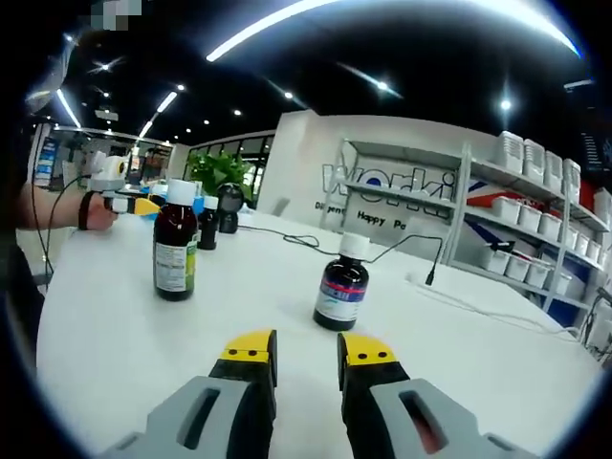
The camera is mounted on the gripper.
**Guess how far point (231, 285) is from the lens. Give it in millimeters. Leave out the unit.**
237

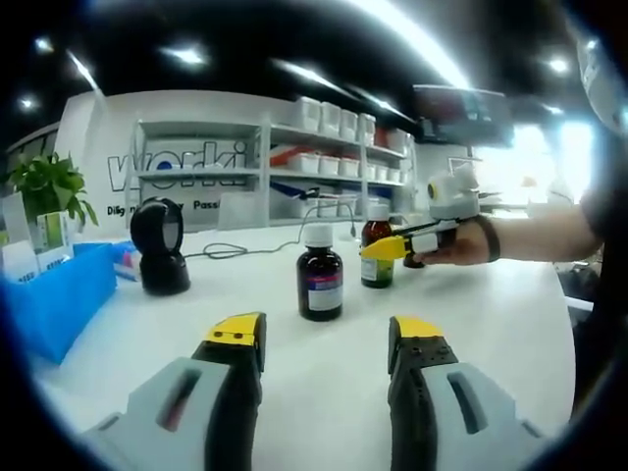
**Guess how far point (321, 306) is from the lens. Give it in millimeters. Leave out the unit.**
215

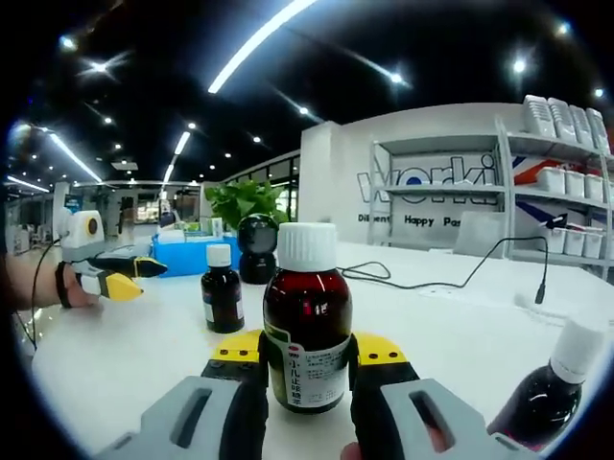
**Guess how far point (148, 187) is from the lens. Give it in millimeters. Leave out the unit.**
4600

